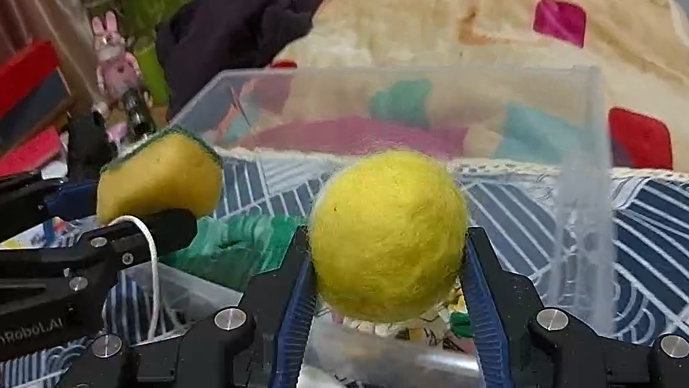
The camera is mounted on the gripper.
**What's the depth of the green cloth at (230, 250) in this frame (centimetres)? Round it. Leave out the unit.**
19

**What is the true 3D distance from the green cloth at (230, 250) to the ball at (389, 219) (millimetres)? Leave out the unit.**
121

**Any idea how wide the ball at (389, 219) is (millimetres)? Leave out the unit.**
42

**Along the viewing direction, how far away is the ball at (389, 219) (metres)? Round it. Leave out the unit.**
0.10

